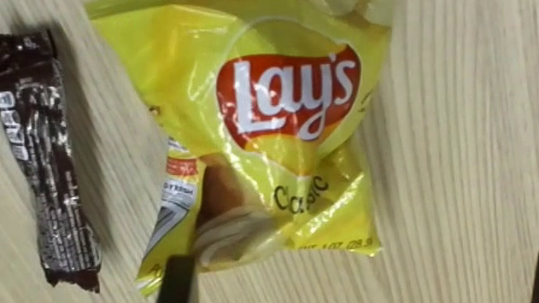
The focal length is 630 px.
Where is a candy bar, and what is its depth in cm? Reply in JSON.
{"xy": [42, 161], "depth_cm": 29.5}
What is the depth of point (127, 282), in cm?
36.9
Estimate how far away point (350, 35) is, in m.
0.255
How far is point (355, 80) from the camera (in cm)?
25.4
